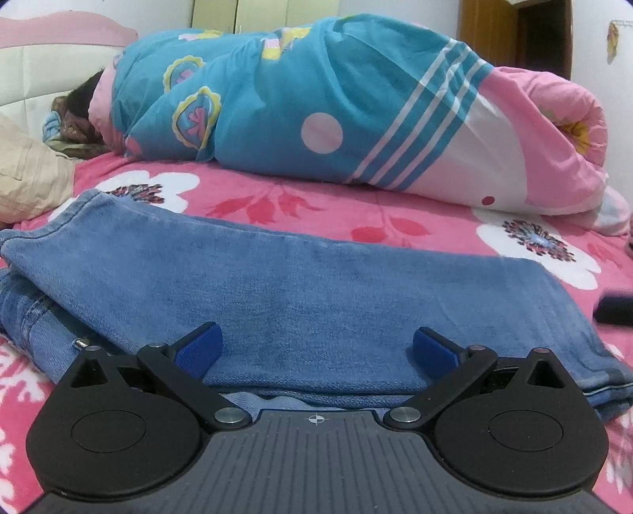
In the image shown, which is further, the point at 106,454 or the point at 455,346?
the point at 455,346

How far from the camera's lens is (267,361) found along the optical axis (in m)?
0.139

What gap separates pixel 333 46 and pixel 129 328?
0.421 m

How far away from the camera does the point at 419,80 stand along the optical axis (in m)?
0.316

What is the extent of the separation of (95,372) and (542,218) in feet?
2.107

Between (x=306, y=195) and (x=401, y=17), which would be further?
(x=401, y=17)

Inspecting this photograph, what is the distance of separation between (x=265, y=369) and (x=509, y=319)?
0.168 m

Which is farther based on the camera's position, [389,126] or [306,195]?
[306,195]

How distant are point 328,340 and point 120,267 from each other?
13.8 centimetres

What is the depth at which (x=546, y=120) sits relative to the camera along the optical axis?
0.981 feet

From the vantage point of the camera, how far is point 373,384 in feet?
0.431

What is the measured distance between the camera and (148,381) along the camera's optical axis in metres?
0.081

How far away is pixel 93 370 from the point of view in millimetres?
73

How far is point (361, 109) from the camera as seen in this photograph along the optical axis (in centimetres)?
34.6

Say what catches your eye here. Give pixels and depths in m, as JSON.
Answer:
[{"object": "bed", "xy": [356, 213], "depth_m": 0.363}, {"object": "rolled quilt", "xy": [356, 118], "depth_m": 0.350}]

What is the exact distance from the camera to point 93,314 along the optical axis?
0.124 m

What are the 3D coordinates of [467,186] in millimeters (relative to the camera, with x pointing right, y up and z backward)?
(213, 107, -381)

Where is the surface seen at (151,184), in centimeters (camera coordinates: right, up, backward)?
(-25.6, 11.6, -39.2)
